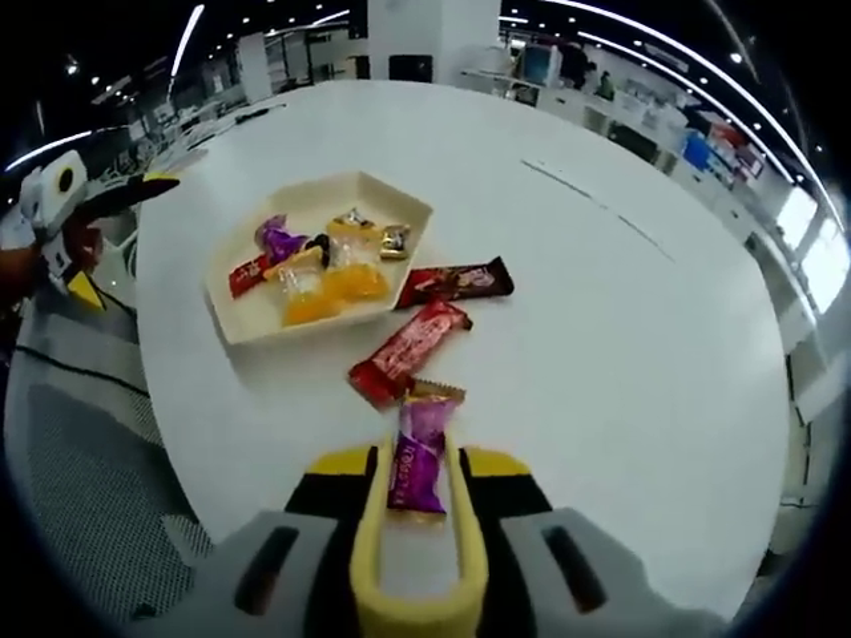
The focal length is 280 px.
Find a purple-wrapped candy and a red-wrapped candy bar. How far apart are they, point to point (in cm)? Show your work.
Purple-wrapped candy: at (273, 238), depth: about 22.0 cm
Red-wrapped candy bar: at (379, 378), depth: about 17.1 cm
Difference across the image: about 15.5 cm
Depth difference = 22.0 - 17.1 = 4.9 cm
Distance = sqrt(difference across the image^2 + depth difference^2) = sqrt(15.5^2 + 4.9^2) = 16.3 cm
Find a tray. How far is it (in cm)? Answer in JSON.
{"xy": [249, 318], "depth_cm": 19.9}
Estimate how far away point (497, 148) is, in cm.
40.9
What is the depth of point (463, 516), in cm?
6.1
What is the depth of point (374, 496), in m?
0.07
